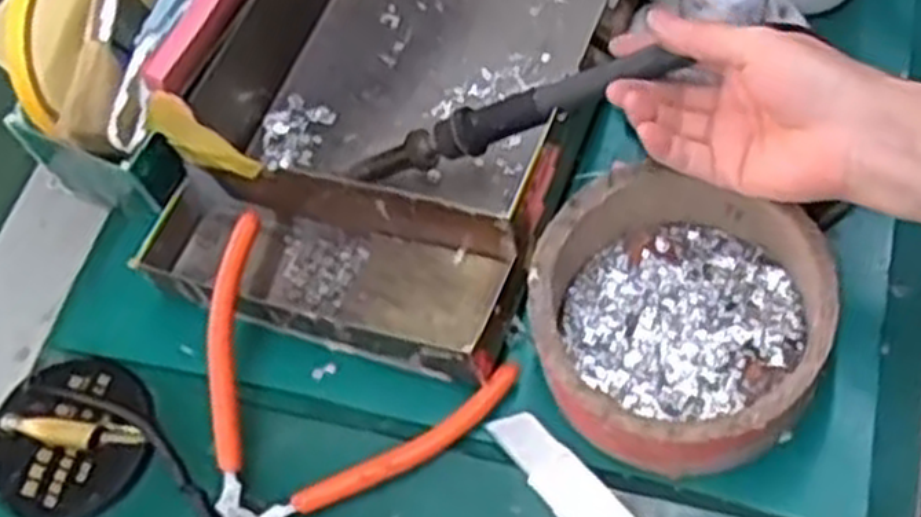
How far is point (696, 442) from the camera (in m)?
0.42
